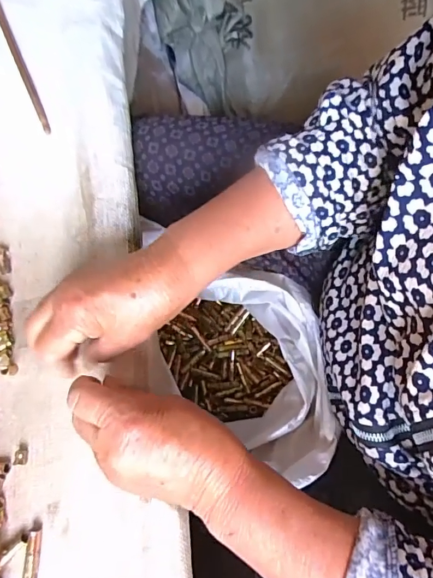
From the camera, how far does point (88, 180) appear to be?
1.242 feet

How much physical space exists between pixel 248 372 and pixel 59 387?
9.92 inches

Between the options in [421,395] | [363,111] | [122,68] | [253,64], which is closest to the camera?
[421,395]

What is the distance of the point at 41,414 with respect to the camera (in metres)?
0.340

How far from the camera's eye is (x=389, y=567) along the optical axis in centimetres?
23.1

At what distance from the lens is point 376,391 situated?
0.940 feet

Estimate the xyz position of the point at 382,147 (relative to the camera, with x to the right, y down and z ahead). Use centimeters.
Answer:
(12.0, -10.1, 29.5)

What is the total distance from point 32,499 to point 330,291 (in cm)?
30.3

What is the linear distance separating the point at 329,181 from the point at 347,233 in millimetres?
56

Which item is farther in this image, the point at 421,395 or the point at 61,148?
the point at 61,148

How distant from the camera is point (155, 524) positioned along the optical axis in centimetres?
31.0

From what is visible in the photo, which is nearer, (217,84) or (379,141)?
(379,141)

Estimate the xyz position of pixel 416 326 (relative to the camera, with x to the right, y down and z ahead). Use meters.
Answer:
(0.125, 0.024, 0.250)

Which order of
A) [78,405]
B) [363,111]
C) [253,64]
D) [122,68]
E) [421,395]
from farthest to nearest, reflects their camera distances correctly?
[253,64], [122,68], [363,111], [78,405], [421,395]

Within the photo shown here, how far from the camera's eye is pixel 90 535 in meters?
0.313

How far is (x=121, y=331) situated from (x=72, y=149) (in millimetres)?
200

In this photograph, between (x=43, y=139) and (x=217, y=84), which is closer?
(x=43, y=139)

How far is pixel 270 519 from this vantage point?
245 mm

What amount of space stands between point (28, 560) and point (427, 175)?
0.384 m

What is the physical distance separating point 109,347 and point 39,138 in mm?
232

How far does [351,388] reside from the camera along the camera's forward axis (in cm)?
30.5

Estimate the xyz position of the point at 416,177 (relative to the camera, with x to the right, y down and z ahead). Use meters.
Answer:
(0.118, -0.065, 0.238)

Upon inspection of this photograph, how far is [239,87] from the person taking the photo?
674mm
